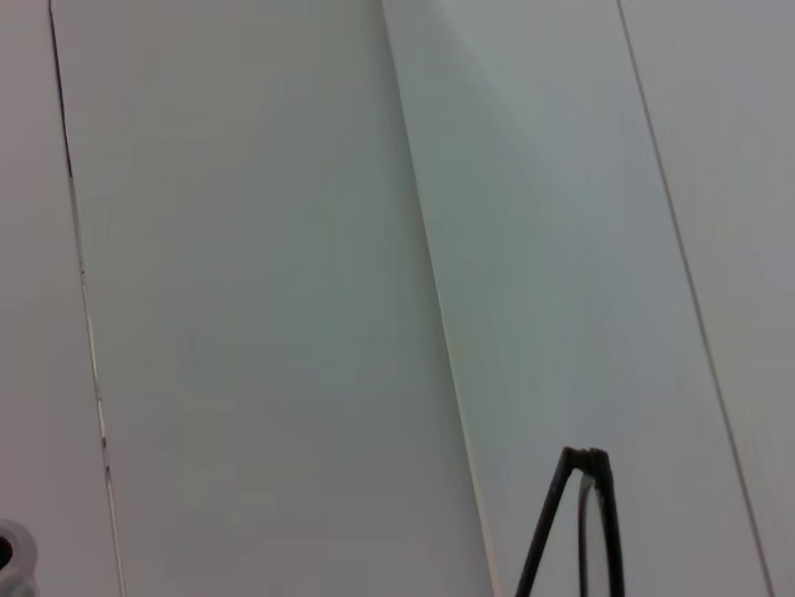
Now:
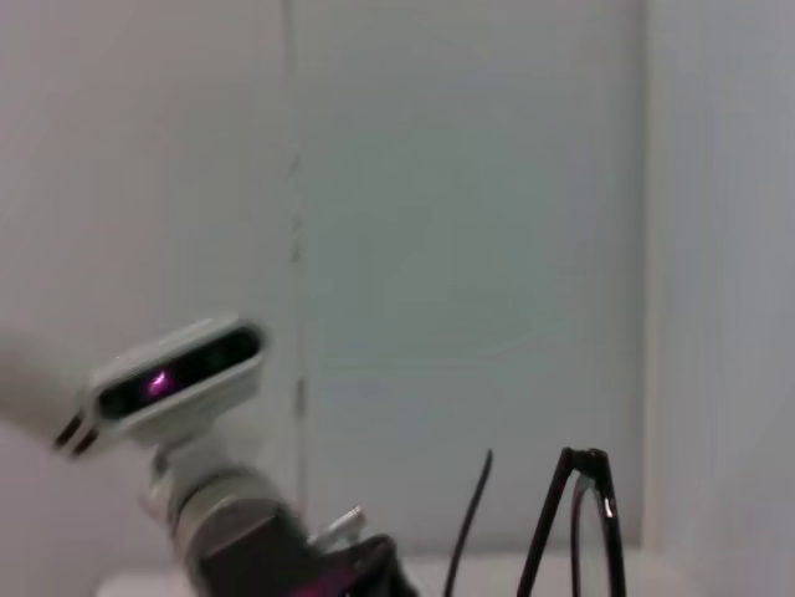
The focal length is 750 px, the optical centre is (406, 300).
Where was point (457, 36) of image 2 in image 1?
[259, 239]
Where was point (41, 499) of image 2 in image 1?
out of view
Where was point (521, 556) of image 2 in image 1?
out of view
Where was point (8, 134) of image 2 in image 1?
out of view
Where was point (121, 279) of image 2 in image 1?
out of view
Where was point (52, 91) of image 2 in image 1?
out of view
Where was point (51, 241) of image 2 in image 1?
out of view
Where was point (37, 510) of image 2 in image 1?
out of view
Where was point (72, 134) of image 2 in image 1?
out of view
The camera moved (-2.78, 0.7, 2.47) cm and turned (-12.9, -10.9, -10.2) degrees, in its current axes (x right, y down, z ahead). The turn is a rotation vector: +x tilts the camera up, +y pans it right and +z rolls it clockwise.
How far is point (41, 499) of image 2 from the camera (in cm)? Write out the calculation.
Same point in image 1: out of view, so can't triangulate
Depth ~ 76.7 cm
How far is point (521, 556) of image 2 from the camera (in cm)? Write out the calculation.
Same point in image 1: out of view, so can't triangulate
Depth ~ 88.7 cm
